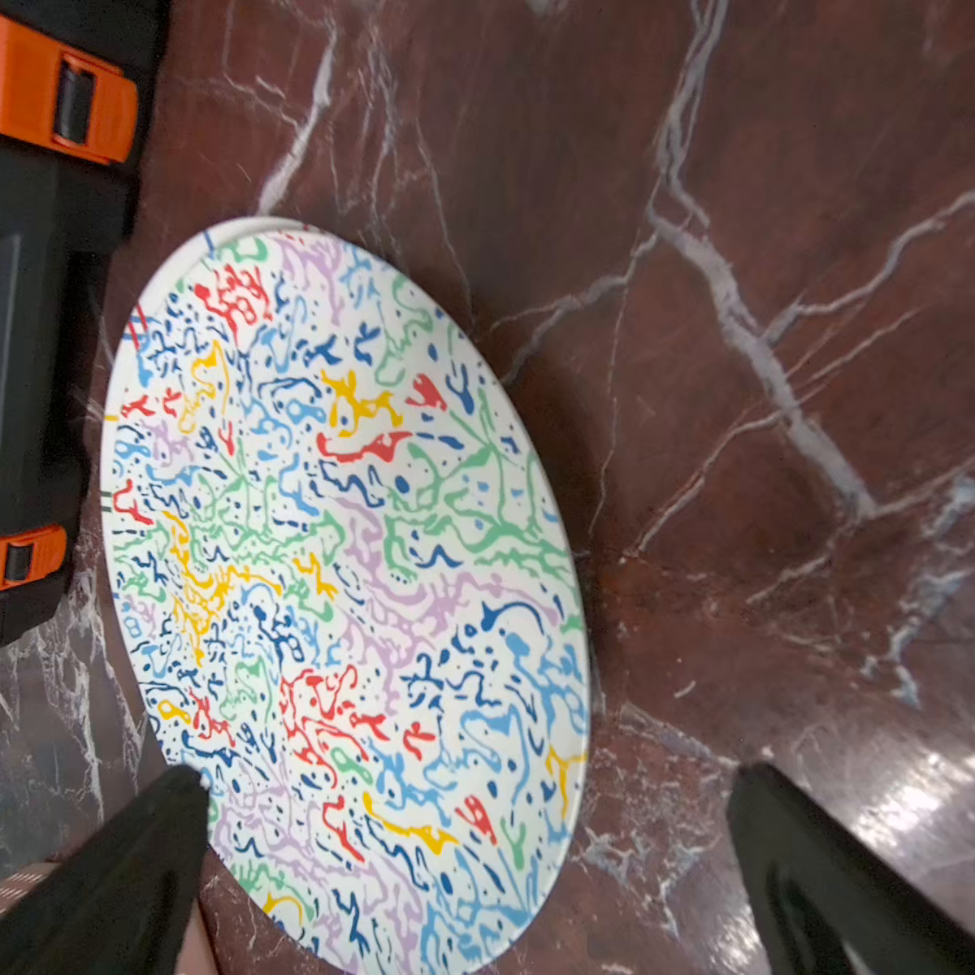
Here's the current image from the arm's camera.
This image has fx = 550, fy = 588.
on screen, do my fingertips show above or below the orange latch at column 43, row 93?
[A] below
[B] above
A
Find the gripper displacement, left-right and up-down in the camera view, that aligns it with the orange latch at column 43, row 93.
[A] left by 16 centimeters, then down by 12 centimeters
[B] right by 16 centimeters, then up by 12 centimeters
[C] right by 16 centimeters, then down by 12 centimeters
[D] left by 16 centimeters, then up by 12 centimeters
D
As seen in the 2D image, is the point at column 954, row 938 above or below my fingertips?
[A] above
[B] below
B
